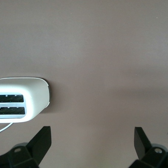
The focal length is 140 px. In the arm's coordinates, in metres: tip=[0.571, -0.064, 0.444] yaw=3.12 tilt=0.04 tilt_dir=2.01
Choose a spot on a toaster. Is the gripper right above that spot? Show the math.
Toaster: pixel (16, 101)
Where the gripper would land: (96, 83)
Gap right in the picture ≈ -0.265 m
Gap up in the picture ≈ -0.036 m
Picture right, in the arm's axes = (cos(yaw), sin(yaw)) = (cos(3.12), sin(3.12)) = (-1.000, 0.022)
Picture up, in the arm's axes = (-sin(yaw), cos(yaw)) = (-0.022, -1.000)
Move = gap right * picture right + gap up * picture up = -0.265 * (-1.000, 0.022) + (-0.036) * (-0.022, -1.000) = (0.266, 0.030) m
Target = tip + move = (0.571, -0.064) + (0.266, 0.030) = (0.837, -0.034) m
Length of the move = sqrt(0.266^2 + 0.030^2) = 0.268 m
Lined up (within 0.02 m)? 0.268 >= 0.02, so no
